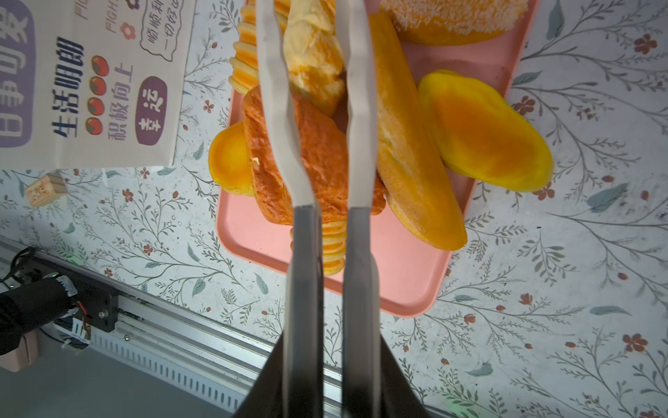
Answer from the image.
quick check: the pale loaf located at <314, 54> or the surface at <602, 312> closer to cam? pale loaf located at <314, 54>
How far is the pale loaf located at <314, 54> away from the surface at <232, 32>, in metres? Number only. 0.141
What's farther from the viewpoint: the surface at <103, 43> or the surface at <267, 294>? surface at <267, 294>
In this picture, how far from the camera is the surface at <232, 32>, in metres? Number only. 0.265
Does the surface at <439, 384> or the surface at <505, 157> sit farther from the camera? surface at <439, 384>
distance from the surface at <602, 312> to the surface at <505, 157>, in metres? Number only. 0.189
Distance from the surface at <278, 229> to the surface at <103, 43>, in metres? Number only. 0.219
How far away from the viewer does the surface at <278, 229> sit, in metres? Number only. 0.284
